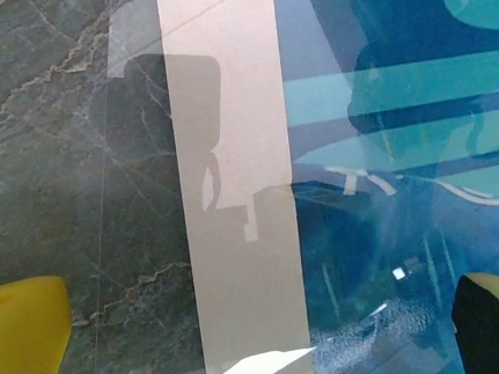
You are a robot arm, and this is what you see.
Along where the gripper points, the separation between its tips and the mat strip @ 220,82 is 2.5 cm.
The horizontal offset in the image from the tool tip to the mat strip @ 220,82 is 0.9 cm left.
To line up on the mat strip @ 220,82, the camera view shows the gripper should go up.
